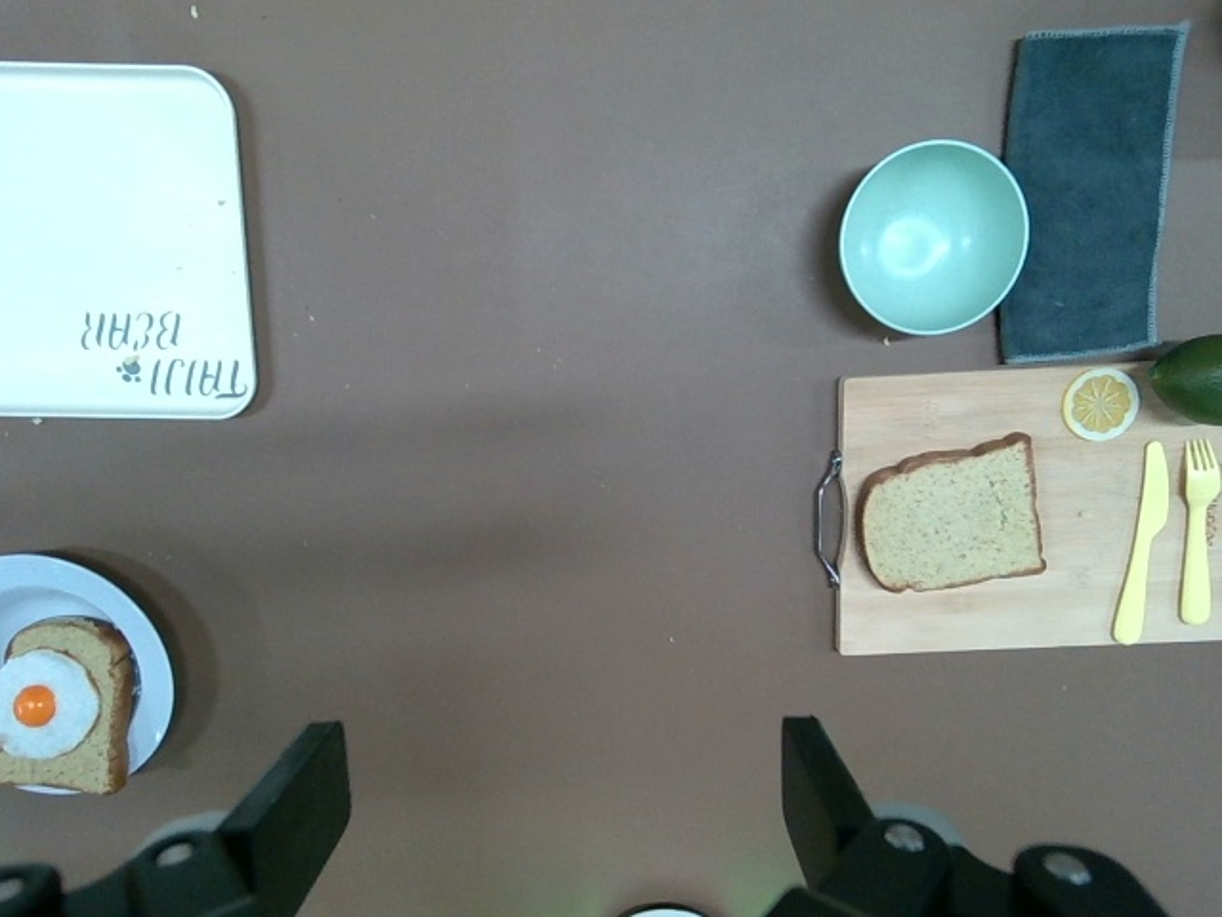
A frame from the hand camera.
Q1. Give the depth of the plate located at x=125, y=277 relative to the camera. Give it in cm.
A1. About 58.4 cm

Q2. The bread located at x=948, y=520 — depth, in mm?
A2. About 584 mm

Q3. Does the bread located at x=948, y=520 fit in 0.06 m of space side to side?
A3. No

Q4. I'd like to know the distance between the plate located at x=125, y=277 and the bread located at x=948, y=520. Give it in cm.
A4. About 68.3 cm

